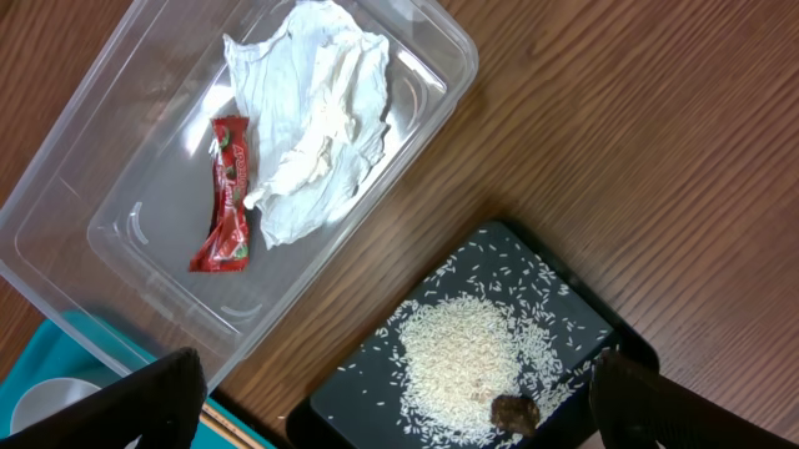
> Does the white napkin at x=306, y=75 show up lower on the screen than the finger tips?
No.
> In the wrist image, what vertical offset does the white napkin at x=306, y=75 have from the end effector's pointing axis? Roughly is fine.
The up/down offset of the white napkin from the tool axis, in the gripper's frame, is 44 mm up.
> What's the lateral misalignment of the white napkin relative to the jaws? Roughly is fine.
The left/right displacement of the white napkin relative to the tool tip is 74 mm to the left.
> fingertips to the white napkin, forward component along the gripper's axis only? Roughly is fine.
In the gripper's forward direction, the gap from the tips to the white napkin measures 272 mm.
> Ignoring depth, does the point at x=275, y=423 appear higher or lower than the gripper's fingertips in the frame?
In the frame, the point at x=275, y=423 appears lower than the gripper's fingertips.
